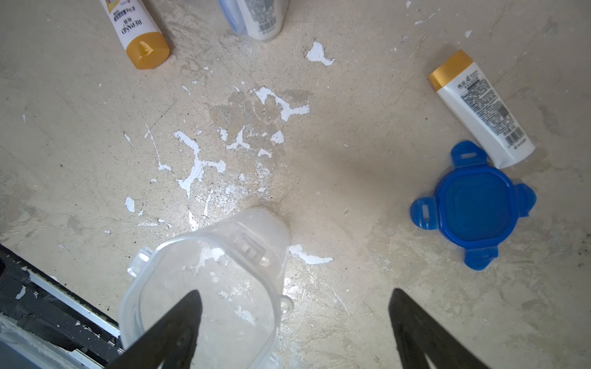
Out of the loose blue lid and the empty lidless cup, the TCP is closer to the empty lidless cup.
